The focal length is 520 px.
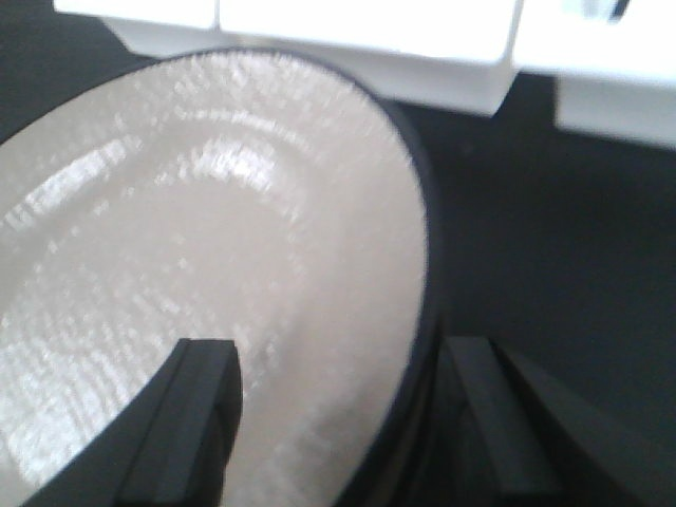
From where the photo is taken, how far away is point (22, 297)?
8.31 inches

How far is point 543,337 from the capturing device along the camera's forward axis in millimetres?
207

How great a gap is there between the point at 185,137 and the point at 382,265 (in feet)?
0.37

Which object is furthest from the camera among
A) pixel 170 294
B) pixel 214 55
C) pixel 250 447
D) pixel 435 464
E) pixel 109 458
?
pixel 214 55

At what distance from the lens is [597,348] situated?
200 mm

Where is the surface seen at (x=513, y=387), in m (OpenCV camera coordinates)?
(0.031, 0.026, 0.092)

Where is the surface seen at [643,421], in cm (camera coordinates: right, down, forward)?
(10.6, 6.3, 18.3)

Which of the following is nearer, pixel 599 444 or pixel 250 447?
pixel 599 444

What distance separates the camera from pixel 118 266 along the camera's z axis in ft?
0.68

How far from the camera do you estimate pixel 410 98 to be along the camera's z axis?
25.5 cm

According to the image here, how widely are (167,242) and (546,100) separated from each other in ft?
0.65

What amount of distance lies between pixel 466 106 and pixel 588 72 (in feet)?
0.18

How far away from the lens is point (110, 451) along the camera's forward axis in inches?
2.86

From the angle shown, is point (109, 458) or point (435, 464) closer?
point (109, 458)

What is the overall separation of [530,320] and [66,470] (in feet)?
0.60

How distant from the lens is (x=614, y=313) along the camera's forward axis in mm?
205

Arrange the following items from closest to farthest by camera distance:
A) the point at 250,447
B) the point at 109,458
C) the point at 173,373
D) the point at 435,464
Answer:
the point at 109,458 < the point at 173,373 < the point at 250,447 < the point at 435,464

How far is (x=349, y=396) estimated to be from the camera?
13.4 centimetres

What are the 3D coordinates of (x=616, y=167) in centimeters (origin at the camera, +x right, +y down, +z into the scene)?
(12.7, -3.4, 24.0)

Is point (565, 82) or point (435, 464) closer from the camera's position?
point (435, 464)

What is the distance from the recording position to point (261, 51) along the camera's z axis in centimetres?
20.5

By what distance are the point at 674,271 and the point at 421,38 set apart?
0.456 feet

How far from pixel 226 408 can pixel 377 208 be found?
8.9cm
